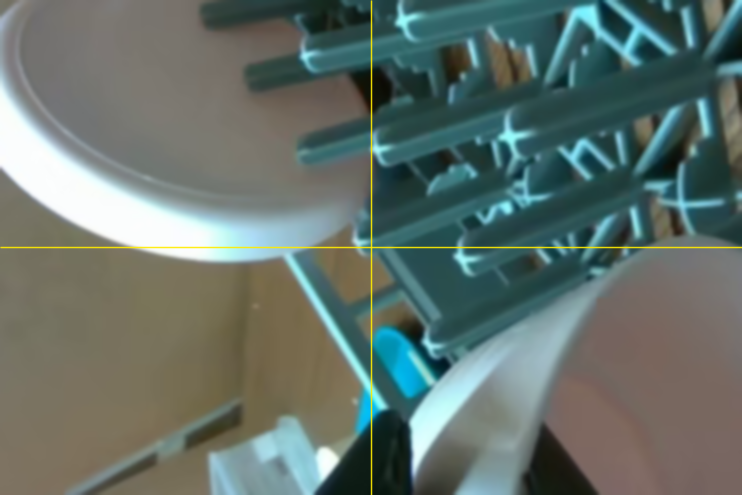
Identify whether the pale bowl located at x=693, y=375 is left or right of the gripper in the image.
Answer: From what I can see, right.
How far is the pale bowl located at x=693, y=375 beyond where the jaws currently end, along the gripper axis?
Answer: Something like 0.045 m.
